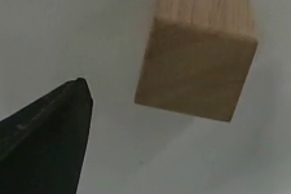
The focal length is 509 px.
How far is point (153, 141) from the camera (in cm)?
19.3
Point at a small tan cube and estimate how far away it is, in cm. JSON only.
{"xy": [197, 48], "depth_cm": 14.1}
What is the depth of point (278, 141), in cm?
19.4
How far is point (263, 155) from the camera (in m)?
0.20
